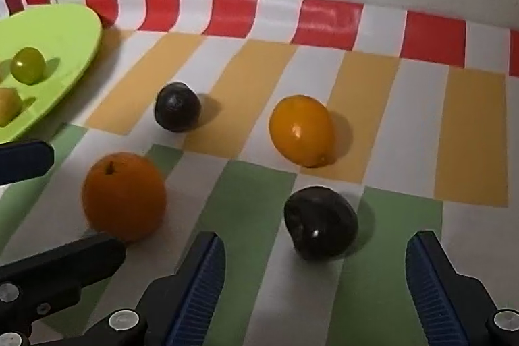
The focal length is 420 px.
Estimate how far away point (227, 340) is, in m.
0.141
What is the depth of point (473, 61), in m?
0.258
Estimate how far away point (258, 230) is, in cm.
17.8
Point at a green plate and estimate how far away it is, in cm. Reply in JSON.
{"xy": [67, 30], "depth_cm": 29.6}
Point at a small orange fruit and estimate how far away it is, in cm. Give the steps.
Position in the image: (299, 125)
Endpoints: (295, 96), (307, 166)
Size in pixels = sqrt((307 - 295)**2 + (166 - 96)**2) = 71 px
Real size ~ 3.4 cm
Depth = focal length * real size / size in pixels = 420 * 3.4 / 71 = 20.1 cm
